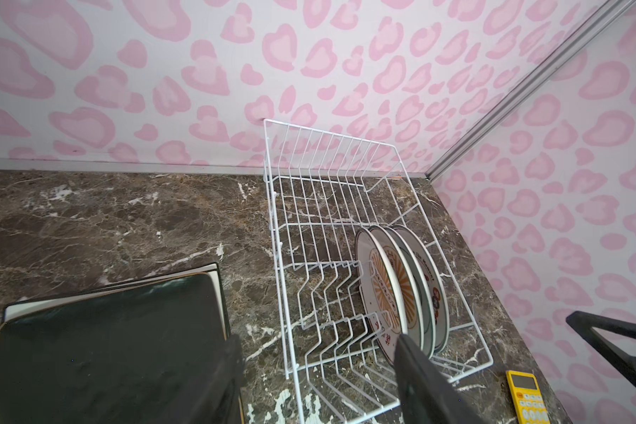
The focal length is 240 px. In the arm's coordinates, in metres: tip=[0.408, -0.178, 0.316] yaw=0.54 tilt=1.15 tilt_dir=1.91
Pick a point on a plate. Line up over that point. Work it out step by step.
Plate: pixel (421, 253)
Going straight down, the gripper lands at: (224, 387)
Offset right in the image: about 0.224 m
Offset up in the image: about 0.143 m
Image right, in the arm's axes = (cos(yaw), sin(yaw)) = (cos(0.54), sin(0.54)) = (0.858, 0.514)
Image up, in the arm's axes = (-sin(yaw), cos(yaw)) = (-0.514, 0.858)
Move = offset right * image right + offset up * image up = 0.224 * (0.858, 0.514) + 0.143 * (-0.514, 0.858) = (0.119, 0.238) m
New position = tip + move = (0.408, -0.178) + (0.119, 0.238) = (0.527, 0.060) m
Distance to move = sqrt(0.119^2 + 0.238^2) = 0.266 m
Already lined up (within 0.02 m)? 0.266 >= 0.02, so no
